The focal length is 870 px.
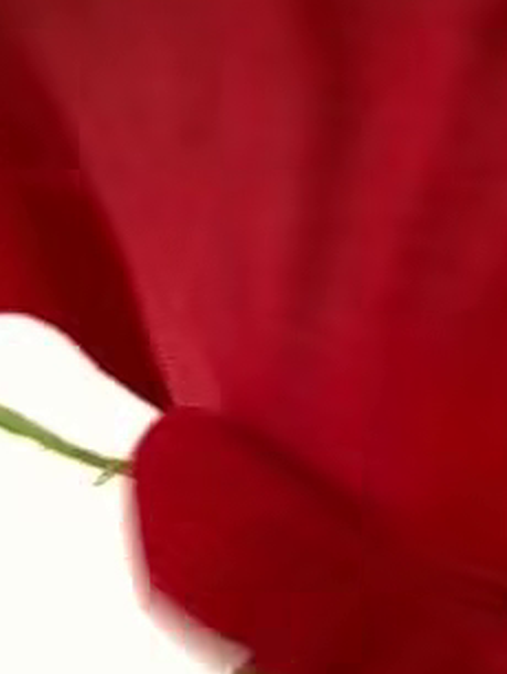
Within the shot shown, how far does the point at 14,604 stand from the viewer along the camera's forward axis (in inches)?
11.01

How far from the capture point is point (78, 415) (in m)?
0.277

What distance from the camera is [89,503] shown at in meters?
0.278

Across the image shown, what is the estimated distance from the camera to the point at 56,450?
10.89 inches

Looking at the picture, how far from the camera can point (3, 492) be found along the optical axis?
0.278 meters
